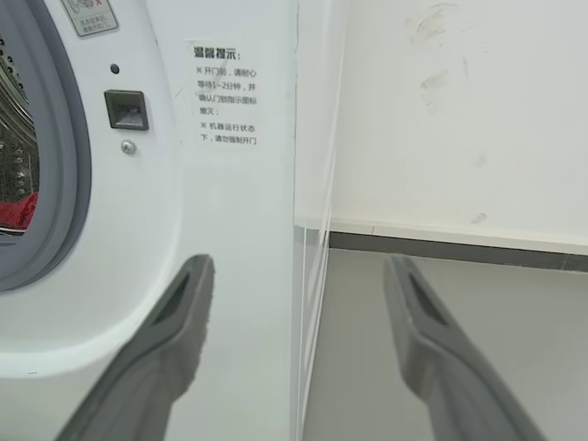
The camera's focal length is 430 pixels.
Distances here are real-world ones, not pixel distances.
* **dist the spot at pixel (81, 317) to the spot at pixel (550, 10):** 0.787 m
* **the spot at pixel (354, 132) to the spot at pixel (419, 216) dist:** 0.226 m
* **the spot at pixel (231, 321) or the spot at pixel (416, 26) farther away:** The spot at pixel (416, 26)
* **foreground pick, the spot at pixel (550, 10) vs the spot at pixel (419, 216):** The spot at pixel (550, 10)
* **the spot at pixel (354, 132) camera depth:** 0.836 m
* **the spot at pixel (81, 317) distance to camera:** 0.347 m
* **depth of the spot at pixel (75, 310):** 0.345 m
